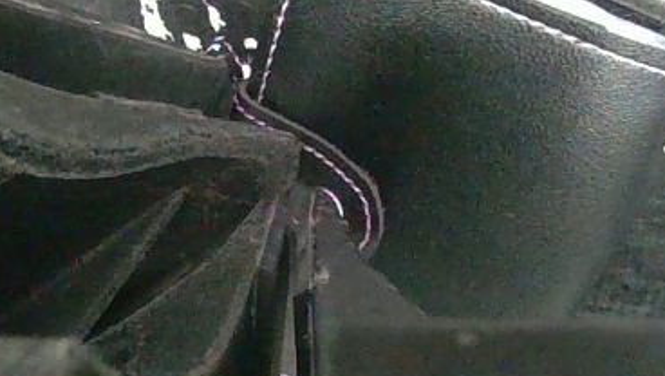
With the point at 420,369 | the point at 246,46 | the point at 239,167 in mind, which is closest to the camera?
the point at 420,369

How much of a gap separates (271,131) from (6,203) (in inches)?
2.33

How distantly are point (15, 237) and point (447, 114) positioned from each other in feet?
0.26

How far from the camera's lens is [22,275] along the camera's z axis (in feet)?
0.33

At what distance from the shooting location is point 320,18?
14.3 cm

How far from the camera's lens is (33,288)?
0.10 meters

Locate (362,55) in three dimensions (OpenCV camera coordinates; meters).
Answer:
(0.006, -0.025, 0.144)

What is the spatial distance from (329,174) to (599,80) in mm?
53

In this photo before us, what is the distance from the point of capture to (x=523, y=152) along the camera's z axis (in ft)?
0.47

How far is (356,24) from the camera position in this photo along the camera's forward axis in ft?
0.47

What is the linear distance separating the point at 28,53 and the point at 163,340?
0.176 feet

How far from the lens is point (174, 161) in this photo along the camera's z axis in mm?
114

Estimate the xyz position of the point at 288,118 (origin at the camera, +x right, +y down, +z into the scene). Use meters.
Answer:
(-0.009, -0.014, 0.154)

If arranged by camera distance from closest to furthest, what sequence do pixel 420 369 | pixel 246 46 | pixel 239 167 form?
pixel 420 369
pixel 239 167
pixel 246 46

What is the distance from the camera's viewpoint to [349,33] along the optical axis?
5.63 inches

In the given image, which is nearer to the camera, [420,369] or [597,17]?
[420,369]

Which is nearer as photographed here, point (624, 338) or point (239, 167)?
point (624, 338)

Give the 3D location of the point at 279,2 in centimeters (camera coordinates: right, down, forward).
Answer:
(-1.1, -3.9, 16.1)

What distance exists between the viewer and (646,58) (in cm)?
13.1

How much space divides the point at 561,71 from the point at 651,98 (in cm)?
1.6

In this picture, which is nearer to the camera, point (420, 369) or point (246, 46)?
point (420, 369)

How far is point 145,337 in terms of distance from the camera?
0.09 meters

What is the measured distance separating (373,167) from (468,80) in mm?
26
